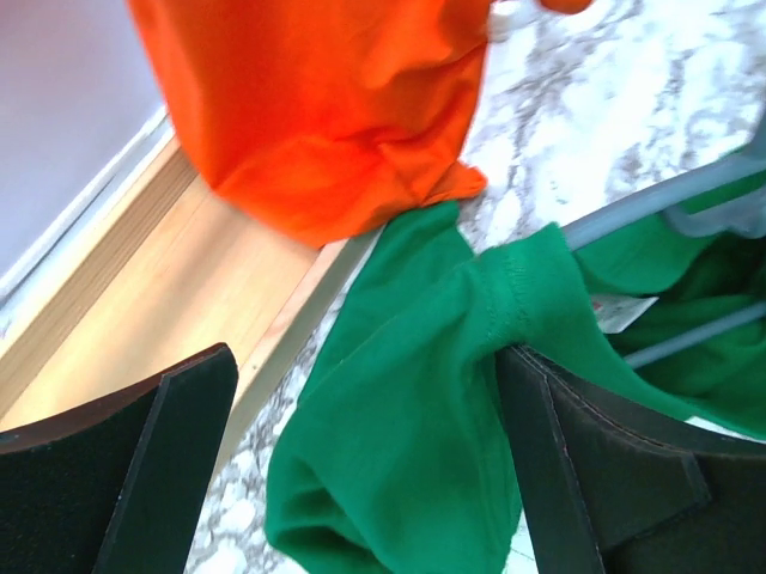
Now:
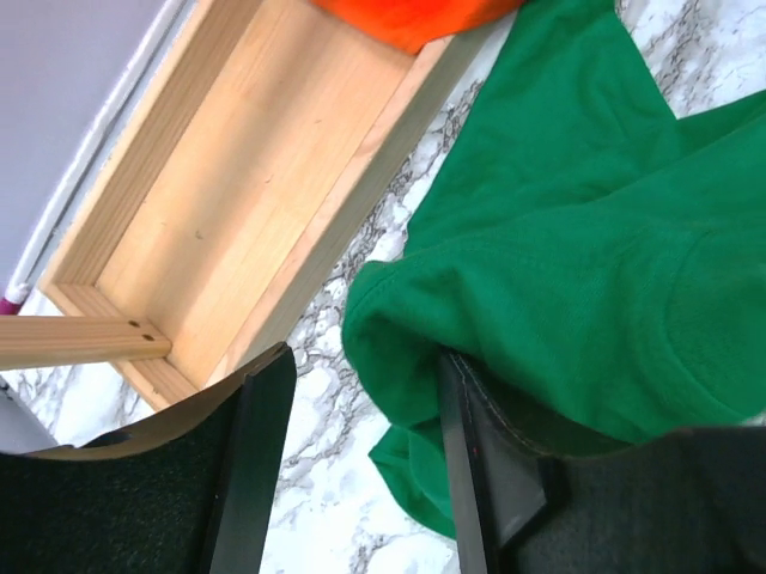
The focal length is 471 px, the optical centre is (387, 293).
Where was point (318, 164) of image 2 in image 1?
[228, 340]
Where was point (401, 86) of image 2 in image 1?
[307, 276]
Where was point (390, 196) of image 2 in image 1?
[297, 368]
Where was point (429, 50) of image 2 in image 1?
[330, 248]
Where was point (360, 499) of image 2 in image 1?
out of view
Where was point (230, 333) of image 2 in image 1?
hidden
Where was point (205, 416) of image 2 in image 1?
on the gripper
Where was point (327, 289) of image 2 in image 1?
[234, 462]
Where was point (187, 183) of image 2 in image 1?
[88, 358]
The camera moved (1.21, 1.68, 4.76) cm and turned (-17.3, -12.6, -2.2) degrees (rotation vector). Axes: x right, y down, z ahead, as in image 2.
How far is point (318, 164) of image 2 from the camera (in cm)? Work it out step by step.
Same point in image 1: (228, 340)
Lens distortion: small
Without the rotation = (228, 340) rotated by (17.3, 12.6, 2.2) degrees = (337, 193)
Parallax in y = 193 - 164 = 29 px
Pixels from centre = 193 - 293 = -100 px
Depth = (focal length * move down - pixels from centre * move ahead) / parallax = (471 * 1.68 - (-100) * 4.76) / 29 = (791.28 - (-476)) / 29 = 1267.28 / 29 = 43.7 cm
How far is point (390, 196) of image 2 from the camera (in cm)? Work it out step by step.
Same point in image 1: (297, 368)
Lens distortion: small
Without the rotation = (297, 368) rotated by (17.3, 12.6, 2.2) degrees = (402, 223)
Parallax in y = 223 - 196 = 27 px
Pixels from centre = 223 - 293 = -70 px
Depth = (focal length * move down - pixels from centre * move ahead) / parallax = (471 * 1.68 - (-70) * 4.76) / 27 = (791.28 - (-333.2)) / 27 = 1124.48 / 27 = 41.6 cm
